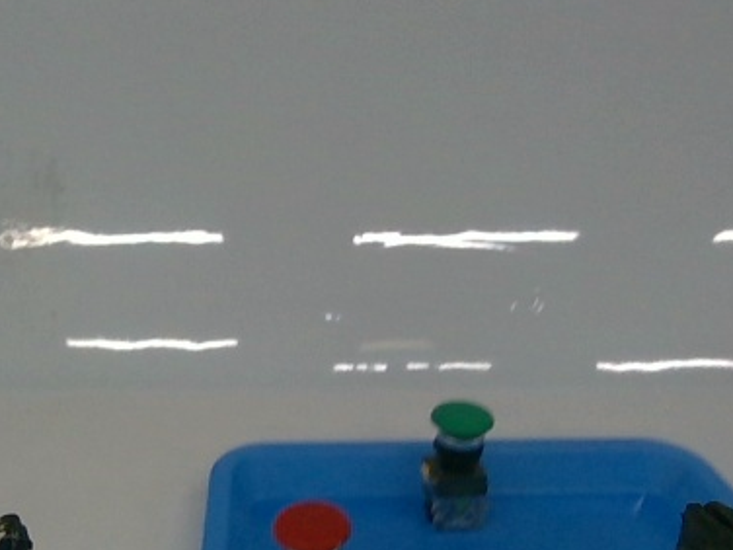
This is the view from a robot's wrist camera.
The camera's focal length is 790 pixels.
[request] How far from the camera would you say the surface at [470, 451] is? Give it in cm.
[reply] 47.0cm
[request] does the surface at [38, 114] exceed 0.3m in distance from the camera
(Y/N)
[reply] Y
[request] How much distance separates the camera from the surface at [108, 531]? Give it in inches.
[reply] 18.5in
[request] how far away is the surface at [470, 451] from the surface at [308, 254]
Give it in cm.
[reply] 27.9cm
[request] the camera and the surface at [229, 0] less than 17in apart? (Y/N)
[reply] N
